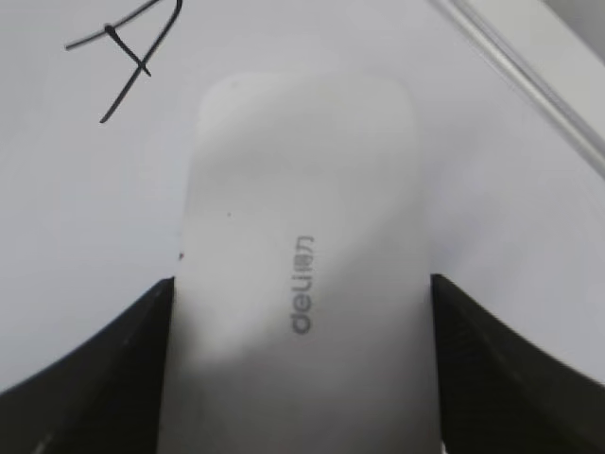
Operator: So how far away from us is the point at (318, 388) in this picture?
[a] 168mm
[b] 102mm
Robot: b
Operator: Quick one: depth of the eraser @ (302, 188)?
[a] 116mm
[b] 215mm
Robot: a
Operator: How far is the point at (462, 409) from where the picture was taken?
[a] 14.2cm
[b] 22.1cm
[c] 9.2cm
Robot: c
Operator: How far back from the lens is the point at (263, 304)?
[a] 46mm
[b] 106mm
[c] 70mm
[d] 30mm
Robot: b
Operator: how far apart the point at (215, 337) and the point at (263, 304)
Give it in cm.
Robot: 1.3cm
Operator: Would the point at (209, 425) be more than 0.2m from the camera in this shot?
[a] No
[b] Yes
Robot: a
